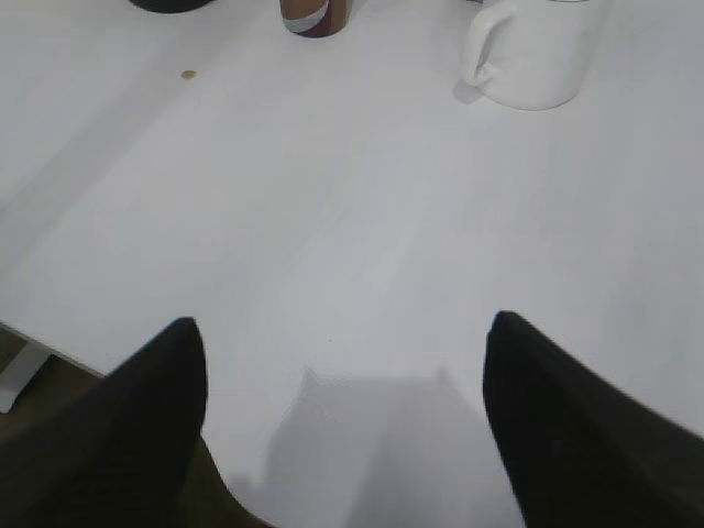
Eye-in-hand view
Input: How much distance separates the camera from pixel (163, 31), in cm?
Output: 43.7 centimetres, roughly.
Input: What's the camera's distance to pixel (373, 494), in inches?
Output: About 9.8 inches from the camera.
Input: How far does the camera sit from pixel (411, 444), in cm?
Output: Pixel (411, 444) sits about 26.1 centimetres away.
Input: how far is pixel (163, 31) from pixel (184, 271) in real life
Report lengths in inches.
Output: Around 9.1 inches.
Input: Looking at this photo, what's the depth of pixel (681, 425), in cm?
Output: 26.6 centimetres.
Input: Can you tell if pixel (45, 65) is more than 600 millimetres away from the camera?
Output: No.
